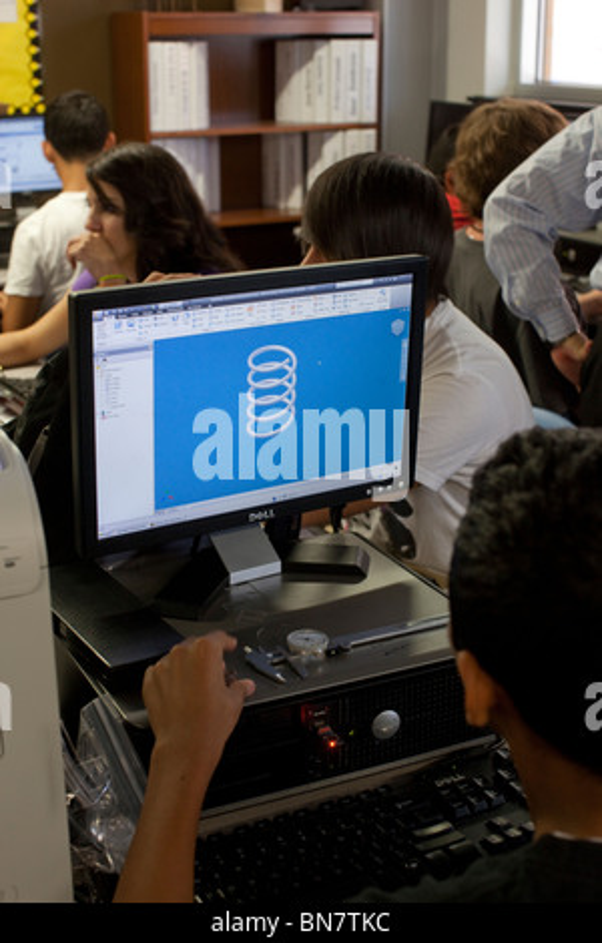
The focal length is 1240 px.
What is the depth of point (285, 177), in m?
5.125
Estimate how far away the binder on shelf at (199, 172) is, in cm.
487.3
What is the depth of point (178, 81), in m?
4.609
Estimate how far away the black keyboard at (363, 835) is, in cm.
120.6
